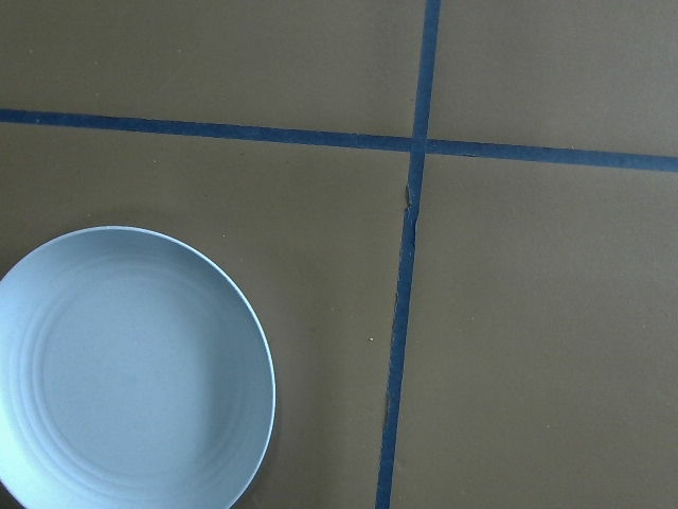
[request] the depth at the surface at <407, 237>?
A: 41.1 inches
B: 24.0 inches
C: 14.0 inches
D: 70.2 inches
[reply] C: 14.0 inches
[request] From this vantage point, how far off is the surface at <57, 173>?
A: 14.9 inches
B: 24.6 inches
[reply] A: 14.9 inches
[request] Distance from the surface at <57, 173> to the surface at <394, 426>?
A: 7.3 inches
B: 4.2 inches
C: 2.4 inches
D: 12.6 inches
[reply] D: 12.6 inches
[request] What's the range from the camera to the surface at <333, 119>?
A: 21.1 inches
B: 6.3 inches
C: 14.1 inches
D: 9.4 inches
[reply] C: 14.1 inches
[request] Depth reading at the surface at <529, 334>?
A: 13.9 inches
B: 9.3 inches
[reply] A: 13.9 inches
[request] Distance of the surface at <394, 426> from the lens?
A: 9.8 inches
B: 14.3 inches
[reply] B: 14.3 inches
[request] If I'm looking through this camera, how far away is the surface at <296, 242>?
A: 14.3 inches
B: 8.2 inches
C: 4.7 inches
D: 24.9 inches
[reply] A: 14.3 inches
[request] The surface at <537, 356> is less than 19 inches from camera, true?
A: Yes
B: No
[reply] A: Yes
